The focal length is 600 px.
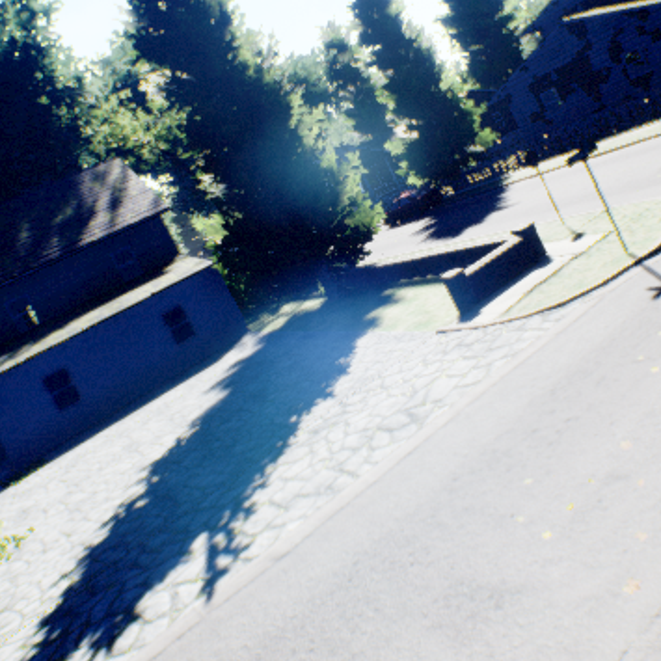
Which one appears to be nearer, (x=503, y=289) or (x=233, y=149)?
(x=503, y=289)

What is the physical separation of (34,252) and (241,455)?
21.2 metres

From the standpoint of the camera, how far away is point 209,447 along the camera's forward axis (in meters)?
14.1

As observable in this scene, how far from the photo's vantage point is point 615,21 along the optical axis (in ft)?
98.5

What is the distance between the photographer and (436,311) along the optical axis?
49.5 ft

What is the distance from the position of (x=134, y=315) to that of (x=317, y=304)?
7571mm

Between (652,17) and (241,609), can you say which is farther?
(652,17)

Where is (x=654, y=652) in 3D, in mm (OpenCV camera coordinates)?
(2272, 2206, 4486)

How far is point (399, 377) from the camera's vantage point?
471 inches

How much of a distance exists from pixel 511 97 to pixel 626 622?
119 feet

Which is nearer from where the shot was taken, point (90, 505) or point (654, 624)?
point (654, 624)

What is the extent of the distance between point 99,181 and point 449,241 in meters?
20.2

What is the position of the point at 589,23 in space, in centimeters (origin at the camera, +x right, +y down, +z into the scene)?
(1455, -1725, 3084)

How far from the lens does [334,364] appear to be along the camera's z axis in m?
15.3

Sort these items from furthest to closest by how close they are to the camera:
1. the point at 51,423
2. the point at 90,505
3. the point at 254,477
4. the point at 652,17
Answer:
the point at 652,17 → the point at 51,423 → the point at 90,505 → the point at 254,477

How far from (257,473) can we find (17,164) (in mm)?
35618

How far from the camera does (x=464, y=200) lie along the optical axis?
33.7 metres

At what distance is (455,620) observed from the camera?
5696 mm

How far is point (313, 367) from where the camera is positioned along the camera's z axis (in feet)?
52.4

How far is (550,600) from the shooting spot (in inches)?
210

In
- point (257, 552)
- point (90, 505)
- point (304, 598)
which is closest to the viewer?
point (304, 598)

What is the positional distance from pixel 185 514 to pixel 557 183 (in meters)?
19.6

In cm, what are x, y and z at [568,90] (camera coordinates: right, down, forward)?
(1419, -1432, 3329)
